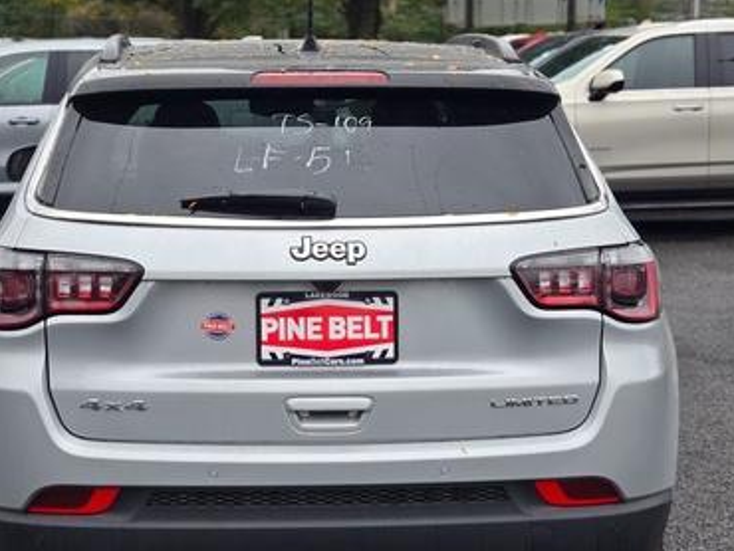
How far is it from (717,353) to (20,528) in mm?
6183

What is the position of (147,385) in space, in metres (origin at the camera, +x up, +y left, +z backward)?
(-0.25, 0.49, -3.40)

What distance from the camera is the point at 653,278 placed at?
3703 mm

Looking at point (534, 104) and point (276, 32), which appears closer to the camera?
point (534, 104)

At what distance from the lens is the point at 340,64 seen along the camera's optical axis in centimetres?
394

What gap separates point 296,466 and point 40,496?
1.93 ft

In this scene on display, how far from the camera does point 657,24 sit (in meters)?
14.3

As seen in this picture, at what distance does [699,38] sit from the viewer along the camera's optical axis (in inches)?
552

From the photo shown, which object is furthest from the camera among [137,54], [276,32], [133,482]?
[276,32]

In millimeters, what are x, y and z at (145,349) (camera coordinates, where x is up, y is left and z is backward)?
(-168, 500, -3423)

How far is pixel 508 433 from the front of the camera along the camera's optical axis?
348 centimetres

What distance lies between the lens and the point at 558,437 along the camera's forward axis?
3502mm

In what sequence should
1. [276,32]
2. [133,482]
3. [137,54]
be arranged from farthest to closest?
[276,32] > [137,54] > [133,482]

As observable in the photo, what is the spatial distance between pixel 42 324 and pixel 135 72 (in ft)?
2.37

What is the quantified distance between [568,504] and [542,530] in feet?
0.31

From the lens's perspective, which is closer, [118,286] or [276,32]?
[118,286]

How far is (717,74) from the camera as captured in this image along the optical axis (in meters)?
13.9

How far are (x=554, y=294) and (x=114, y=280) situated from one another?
1.01 m

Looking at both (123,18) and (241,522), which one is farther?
(123,18)

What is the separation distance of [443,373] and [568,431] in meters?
0.32

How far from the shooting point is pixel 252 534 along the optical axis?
3.37m

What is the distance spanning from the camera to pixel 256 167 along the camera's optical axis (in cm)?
362

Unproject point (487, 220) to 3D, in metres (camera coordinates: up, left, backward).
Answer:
(0.13, -0.28, -3.55)
